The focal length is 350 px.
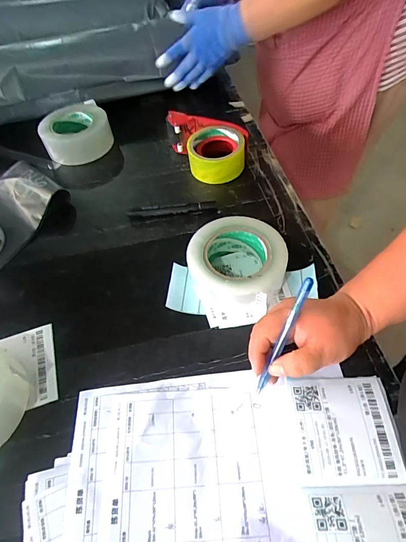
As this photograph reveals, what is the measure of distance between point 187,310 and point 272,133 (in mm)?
750

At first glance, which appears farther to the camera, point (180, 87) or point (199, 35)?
point (180, 87)

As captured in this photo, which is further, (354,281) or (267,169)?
(267,169)

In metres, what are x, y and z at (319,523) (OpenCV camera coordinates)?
(0.102, 0.222, 0.304)

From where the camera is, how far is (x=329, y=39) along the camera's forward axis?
2.211ft

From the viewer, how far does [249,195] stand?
1.845 feet

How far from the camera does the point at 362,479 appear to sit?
1.073ft

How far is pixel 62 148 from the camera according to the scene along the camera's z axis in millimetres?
625

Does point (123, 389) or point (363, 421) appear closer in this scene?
point (363, 421)

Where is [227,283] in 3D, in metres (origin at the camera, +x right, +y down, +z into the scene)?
(0.029, 0.015, 0.409)

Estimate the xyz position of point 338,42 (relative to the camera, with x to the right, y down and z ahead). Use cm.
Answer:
(26.3, -44.5, 67.2)

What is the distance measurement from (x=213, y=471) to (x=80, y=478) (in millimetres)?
130

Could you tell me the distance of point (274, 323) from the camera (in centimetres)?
33.0

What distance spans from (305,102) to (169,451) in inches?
29.93

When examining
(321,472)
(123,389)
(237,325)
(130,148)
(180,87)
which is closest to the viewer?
(321,472)

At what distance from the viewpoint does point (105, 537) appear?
1.016ft

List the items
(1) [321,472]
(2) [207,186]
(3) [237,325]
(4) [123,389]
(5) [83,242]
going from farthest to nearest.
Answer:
(2) [207,186], (5) [83,242], (3) [237,325], (4) [123,389], (1) [321,472]

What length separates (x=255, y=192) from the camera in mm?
566

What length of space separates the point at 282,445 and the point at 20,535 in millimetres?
258

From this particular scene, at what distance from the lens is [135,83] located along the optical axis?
0.74 metres

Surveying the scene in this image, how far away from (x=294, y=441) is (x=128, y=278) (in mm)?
282

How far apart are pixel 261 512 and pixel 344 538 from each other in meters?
0.07

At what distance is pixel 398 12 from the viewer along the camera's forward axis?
0.63 meters
